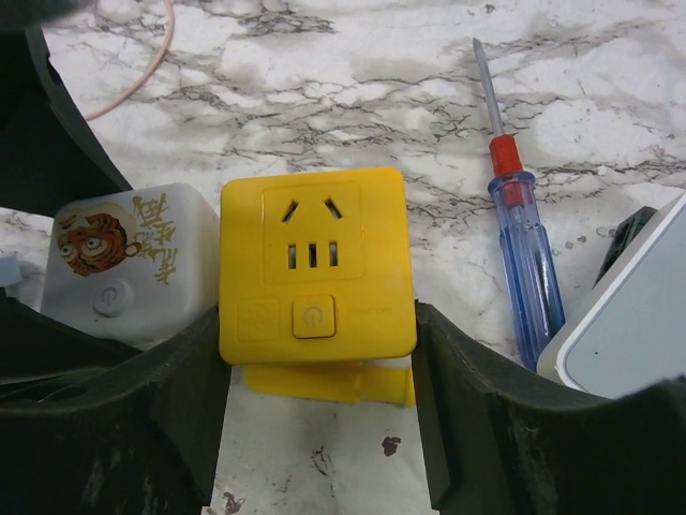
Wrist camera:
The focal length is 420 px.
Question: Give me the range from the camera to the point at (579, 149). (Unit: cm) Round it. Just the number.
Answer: 24

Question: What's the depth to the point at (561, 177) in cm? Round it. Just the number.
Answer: 23

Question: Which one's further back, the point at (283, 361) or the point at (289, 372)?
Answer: point at (289, 372)

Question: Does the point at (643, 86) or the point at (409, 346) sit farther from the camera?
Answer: point at (643, 86)

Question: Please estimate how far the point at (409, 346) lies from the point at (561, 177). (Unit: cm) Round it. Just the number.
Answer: 17

